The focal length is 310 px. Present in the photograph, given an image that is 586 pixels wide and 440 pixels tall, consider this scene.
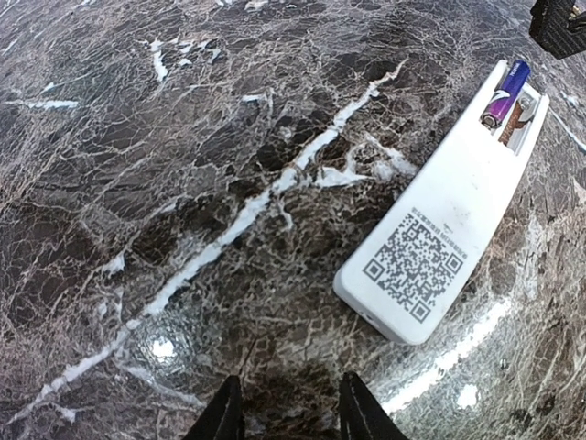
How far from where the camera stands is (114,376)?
0.100m

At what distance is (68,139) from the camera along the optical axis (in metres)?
0.136

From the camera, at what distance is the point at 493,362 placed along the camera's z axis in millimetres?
98

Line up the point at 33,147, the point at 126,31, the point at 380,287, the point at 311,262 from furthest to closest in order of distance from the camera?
the point at 126,31, the point at 33,147, the point at 311,262, the point at 380,287

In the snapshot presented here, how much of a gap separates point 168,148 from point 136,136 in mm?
20

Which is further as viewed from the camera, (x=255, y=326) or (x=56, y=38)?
(x=56, y=38)

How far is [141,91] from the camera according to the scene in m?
0.143

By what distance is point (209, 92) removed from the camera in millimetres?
141

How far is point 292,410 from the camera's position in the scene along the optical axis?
0.097 meters

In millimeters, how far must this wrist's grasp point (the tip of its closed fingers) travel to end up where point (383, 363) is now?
34

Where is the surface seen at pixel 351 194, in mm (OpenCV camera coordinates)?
(26, -10, 122)

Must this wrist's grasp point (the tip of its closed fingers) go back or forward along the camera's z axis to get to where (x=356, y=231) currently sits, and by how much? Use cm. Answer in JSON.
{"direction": "forward", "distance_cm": 2.5}

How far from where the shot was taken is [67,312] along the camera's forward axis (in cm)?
10.8

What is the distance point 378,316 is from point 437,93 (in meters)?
0.118

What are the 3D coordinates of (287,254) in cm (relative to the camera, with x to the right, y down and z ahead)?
(0.1, 1.2, 11.5)

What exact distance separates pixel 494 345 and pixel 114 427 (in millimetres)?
155

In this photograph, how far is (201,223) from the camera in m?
0.119

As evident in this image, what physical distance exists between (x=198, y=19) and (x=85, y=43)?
8.5 centimetres

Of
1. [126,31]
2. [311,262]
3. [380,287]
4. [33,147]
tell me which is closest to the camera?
[380,287]

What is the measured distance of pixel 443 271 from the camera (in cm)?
9.0

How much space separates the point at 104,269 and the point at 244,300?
0.060 metres

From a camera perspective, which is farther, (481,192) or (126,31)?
(126,31)

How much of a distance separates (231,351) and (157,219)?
0.059 metres

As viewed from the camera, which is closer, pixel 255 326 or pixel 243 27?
pixel 255 326

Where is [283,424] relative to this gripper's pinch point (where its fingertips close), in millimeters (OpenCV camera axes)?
(-3, 18, 3)

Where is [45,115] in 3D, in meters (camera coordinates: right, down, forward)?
(-0.144, -0.063, 0.143)

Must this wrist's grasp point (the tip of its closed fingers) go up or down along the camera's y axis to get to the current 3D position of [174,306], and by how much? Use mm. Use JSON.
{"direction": "up", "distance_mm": 22}
